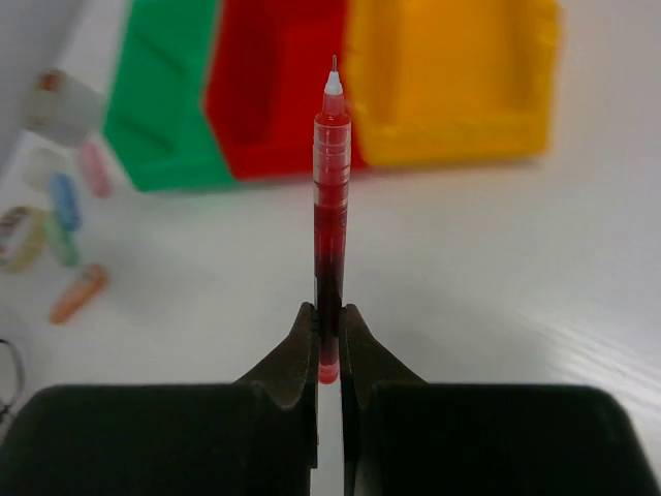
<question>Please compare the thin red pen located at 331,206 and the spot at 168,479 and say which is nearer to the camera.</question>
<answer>The spot at 168,479 is the nearer one.</answer>
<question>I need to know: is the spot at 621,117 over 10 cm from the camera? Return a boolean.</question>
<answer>true</answer>
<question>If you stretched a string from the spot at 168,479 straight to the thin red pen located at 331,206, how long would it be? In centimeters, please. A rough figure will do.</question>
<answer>Roughly 9 cm.</answer>
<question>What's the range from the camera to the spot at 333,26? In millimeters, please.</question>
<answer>Looks like 373 mm.</answer>
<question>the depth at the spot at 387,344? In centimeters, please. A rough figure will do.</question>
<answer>It's roughly 29 cm from the lens.</answer>
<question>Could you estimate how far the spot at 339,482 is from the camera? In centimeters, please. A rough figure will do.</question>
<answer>Roughly 28 cm.</answer>
